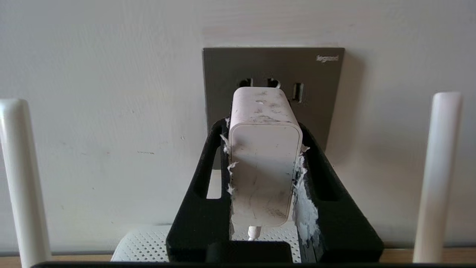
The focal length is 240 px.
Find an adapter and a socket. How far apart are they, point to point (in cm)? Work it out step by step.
Adapter: at (264, 156), depth: about 9.9 cm
Socket: at (323, 96), depth: about 15.9 cm
Offset in the image plane: about 5.7 cm
Depth offset = 15.9 - 9.9 = 6.0 cm
Distance = sqrt(offset in the image plane^2 + depth offset^2) = sqrt(5.7^2 + 6.0^2) = 8.3 cm
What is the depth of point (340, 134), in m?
0.18
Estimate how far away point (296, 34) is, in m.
0.15
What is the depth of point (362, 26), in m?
0.15
